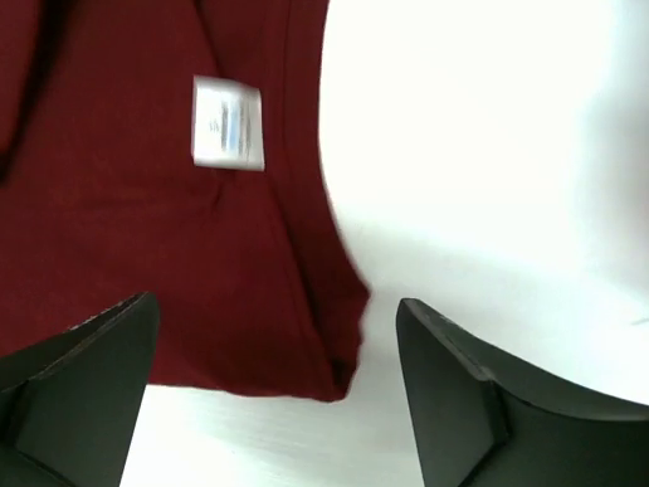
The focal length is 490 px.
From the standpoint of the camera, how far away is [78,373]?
3.65 inches

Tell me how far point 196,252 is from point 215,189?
31 mm

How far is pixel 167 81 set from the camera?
0.212 meters

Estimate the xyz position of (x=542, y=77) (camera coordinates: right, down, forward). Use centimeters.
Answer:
(8.9, -6.8, 20.6)

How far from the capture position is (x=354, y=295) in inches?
8.84

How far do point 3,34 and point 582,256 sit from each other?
0.268 meters

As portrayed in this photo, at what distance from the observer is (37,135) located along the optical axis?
0.220 m

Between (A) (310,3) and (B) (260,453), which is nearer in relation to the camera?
(A) (310,3)

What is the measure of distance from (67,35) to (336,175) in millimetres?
134

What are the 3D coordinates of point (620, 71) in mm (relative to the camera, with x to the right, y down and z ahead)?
(118, -69, 204)

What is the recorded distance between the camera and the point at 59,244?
0.749 ft

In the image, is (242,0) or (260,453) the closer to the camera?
(242,0)

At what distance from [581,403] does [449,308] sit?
0.500 feet

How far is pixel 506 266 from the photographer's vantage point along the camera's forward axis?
219 mm

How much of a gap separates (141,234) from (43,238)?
0.050 meters

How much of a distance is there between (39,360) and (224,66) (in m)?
0.157

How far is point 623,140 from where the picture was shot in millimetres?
208

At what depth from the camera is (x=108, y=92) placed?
0.215 meters

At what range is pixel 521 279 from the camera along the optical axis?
220 mm

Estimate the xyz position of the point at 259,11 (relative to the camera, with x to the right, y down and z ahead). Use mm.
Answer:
(-27, -97, 207)
